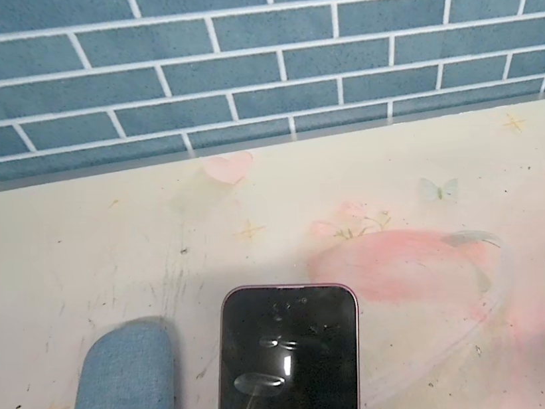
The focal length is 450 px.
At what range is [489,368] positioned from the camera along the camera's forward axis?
312mm

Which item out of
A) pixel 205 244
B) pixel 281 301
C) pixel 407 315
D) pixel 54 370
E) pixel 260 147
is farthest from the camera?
pixel 260 147

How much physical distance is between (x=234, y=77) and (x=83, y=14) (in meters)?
0.140

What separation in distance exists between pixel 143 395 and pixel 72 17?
0.323m

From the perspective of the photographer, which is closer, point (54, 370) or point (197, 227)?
point (54, 370)

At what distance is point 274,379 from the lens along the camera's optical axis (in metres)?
0.234

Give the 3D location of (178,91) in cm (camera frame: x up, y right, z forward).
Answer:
(11.2, -9.3, 52.5)

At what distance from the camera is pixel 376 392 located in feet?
1.063

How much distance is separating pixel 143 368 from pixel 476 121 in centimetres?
41.3

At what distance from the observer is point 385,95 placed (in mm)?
536

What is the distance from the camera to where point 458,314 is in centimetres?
34.7

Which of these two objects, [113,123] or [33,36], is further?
[113,123]

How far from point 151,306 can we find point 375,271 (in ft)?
0.634

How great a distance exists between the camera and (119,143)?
1.867 feet

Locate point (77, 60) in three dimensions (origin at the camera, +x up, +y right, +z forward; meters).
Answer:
(0.129, -0.178, 0.499)

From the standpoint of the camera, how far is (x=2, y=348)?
1.392 ft

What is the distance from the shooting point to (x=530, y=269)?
358 millimetres

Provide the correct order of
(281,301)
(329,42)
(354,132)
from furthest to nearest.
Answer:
(354,132)
(329,42)
(281,301)

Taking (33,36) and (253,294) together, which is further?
(33,36)

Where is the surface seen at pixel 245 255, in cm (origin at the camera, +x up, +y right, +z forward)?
(-4.6, -2.0, 43.4)

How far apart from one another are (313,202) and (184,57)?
0.631 feet

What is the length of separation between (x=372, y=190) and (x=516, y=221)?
148 millimetres

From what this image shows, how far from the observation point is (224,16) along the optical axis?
469 mm
